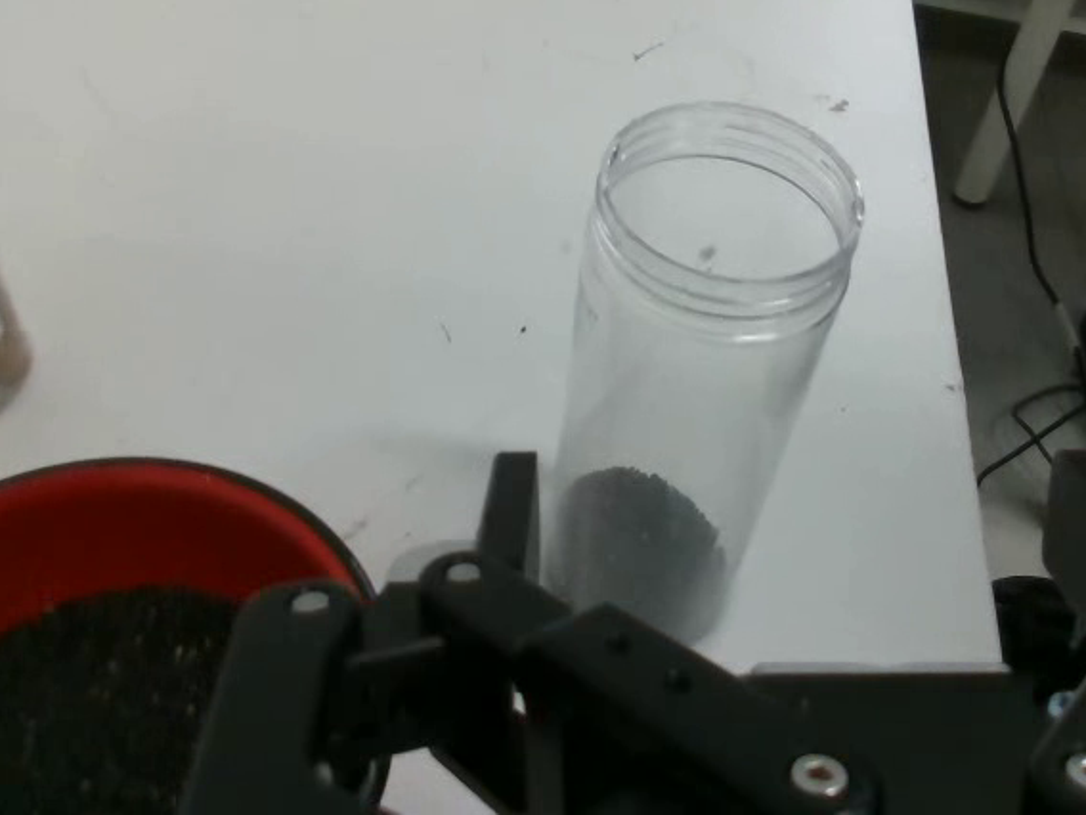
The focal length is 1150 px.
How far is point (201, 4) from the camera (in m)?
0.575
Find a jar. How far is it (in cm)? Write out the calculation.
Pixel: (710, 377)
Edges: (572, 338), (804, 396)
Size in pixels = √((804 - 572)² + (396 - 338)²) = 239 px
Real size ≈ 6.0 cm
Distance from the camera = focal length × real size / size in pixels = 1150 × 6.0 / 239 = 28.9 cm
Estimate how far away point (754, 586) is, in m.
0.398
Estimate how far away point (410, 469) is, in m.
0.416
